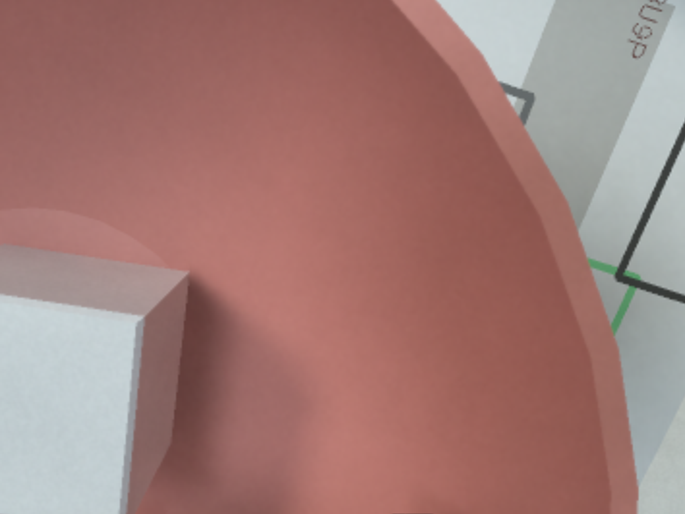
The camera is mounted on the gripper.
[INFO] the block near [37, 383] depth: 10.7 cm
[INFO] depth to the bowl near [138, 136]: 13.2 cm
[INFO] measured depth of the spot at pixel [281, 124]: 11.6 cm
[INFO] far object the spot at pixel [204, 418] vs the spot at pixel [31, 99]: The spot at pixel [204, 418]
